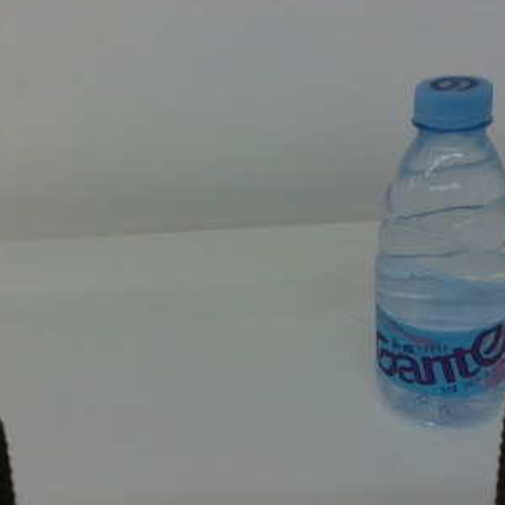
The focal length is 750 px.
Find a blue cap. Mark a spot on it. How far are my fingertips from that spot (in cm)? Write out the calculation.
Where the fingertips would meet: at (264, 485), depth ≈ 11.9 cm
Blue cap: at (454, 97), depth ≈ 30.4 cm
Ahead = object depth - fingertip depth = 30.4 - 11.9 = 18.5 cm
Right of the fingertips ≈ 8.8 cm
Down from the fingertips ≈ -10.7 cm
Total distance = √(ahead² + right² + down²) = √(18.5² + 8.8² + (-10.7)²) = 23.1 cm
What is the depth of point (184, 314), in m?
0.499
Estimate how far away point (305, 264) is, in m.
0.550
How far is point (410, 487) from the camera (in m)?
0.351
